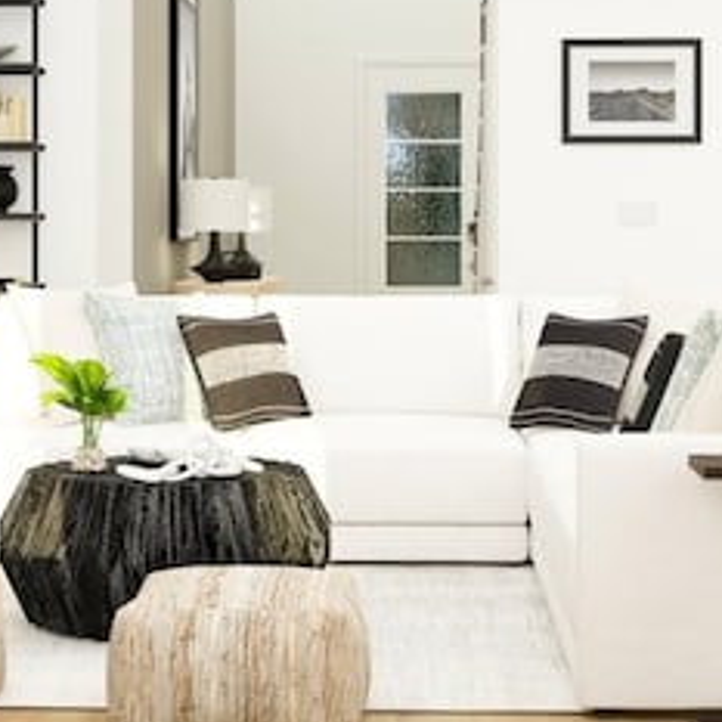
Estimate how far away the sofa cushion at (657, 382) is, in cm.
493.0
